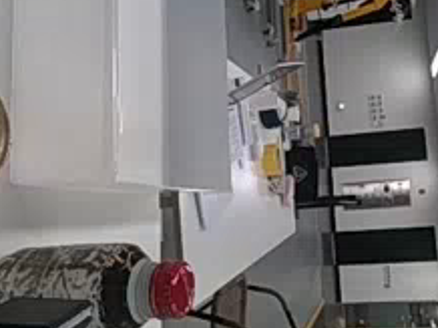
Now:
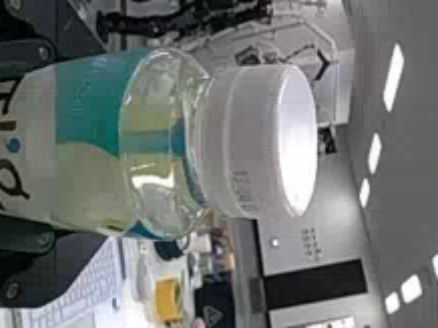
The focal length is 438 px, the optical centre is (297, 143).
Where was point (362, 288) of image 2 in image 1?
[422, 156]
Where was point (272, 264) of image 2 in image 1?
[337, 126]
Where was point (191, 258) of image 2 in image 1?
[283, 126]
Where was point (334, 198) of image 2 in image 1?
[403, 65]
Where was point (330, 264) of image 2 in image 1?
[393, 130]
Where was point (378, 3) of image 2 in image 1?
out of view
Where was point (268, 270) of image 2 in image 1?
[333, 131]
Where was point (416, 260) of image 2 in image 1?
out of view
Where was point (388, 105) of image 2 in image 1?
out of view
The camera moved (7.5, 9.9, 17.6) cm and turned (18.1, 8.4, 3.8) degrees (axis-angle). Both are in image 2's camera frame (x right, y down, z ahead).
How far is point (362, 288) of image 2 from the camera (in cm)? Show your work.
Match in image 1: (422, 156)
Lens distortion: small
Without the rotation = (422, 156) rotated by (-18.1, -8.4, -3.8) degrees = (365, 291)
Disparity in x = 365 - 362 = 3 px, too small to triangulate
Depth ≈ 890.8 cm
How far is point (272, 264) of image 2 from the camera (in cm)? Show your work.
Match in image 1: (337, 126)
Lens distortion: small
Without the rotation = (337, 126) rotated by (-18.1, -8.4, -3.8) degrees = (276, 267)
Disparity in x = 276 - 272 = 4 px, too small to triangulate
Depth ≈ 888.3 cm
